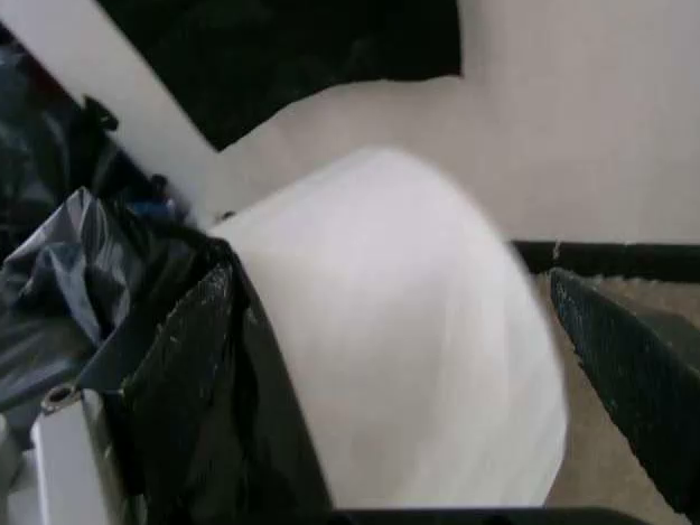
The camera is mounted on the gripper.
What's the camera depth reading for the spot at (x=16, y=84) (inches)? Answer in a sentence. From the lens, the spot at (x=16, y=84) is about 24.2 inches away.
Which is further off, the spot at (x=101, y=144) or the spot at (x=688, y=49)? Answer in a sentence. Given the spot at (x=101, y=144) and the spot at (x=688, y=49), the farther one from the lens is the spot at (x=101, y=144).
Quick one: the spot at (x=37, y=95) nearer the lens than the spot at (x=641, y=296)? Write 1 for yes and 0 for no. 0
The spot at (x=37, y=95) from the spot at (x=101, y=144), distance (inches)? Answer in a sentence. The distance separating the spot at (x=37, y=95) and the spot at (x=101, y=144) is roughly 4.3 inches.
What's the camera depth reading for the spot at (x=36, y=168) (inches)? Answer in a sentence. The z-distance from the camera to the spot at (x=36, y=168) is 24.1 inches.
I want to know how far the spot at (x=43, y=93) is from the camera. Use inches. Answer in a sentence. The photo places the spot at (x=43, y=93) at a depth of 25.0 inches.
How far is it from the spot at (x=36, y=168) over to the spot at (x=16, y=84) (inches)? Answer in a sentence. The distance of the spot at (x=36, y=168) from the spot at (x=16, y=84) is about 4.5 inches.
